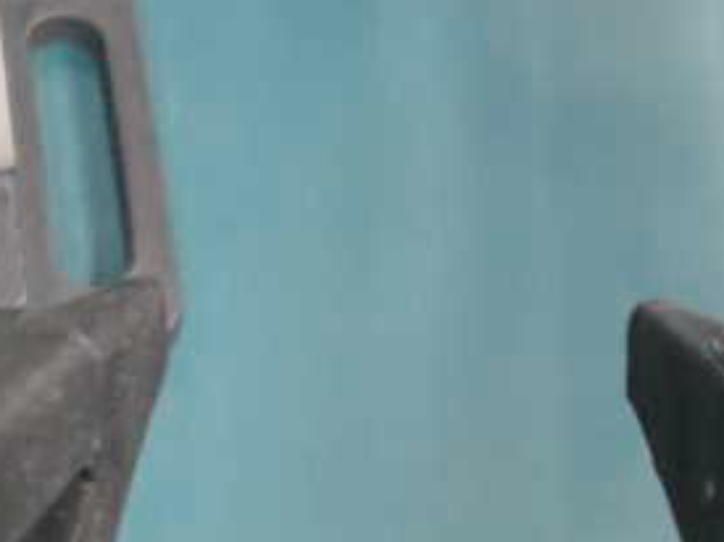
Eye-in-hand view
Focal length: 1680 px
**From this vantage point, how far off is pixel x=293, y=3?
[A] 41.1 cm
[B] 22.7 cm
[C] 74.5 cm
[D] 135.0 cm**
[A] 41.1 cm

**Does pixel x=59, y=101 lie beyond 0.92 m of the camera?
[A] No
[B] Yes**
[A] No

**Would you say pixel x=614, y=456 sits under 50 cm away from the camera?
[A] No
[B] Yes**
[B] Yes

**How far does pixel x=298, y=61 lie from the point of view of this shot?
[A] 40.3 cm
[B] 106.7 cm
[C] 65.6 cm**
[A] 40.3 cm

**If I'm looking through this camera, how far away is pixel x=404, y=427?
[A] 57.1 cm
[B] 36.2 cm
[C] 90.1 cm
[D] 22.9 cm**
[B] 36.2 cm

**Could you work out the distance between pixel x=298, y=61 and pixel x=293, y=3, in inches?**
0.7 in.

